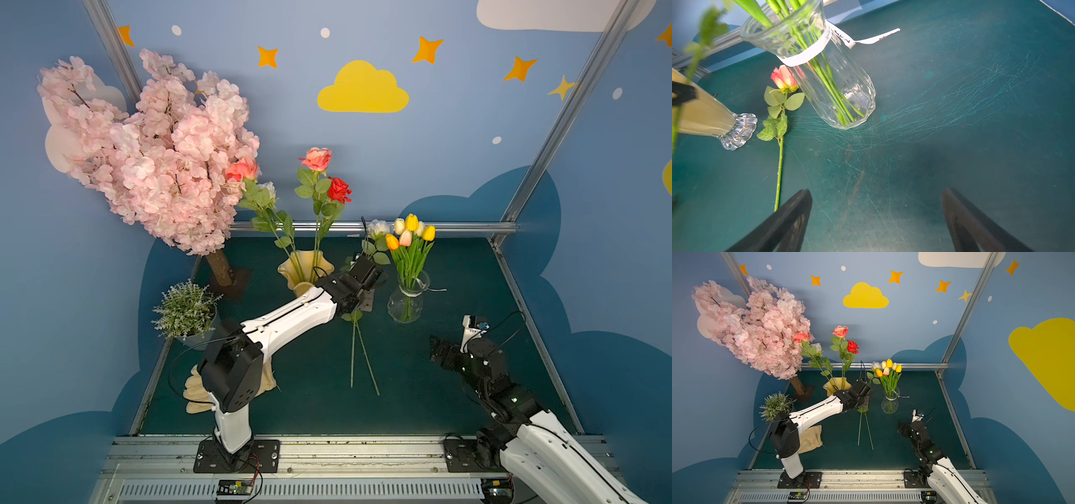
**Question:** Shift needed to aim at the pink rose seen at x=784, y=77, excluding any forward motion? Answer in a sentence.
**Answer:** I'd say 22.6 centimetres to the left and 1.8 centimetres up.

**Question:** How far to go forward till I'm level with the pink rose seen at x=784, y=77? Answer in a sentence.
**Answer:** That'd be 29.3 centimetres.

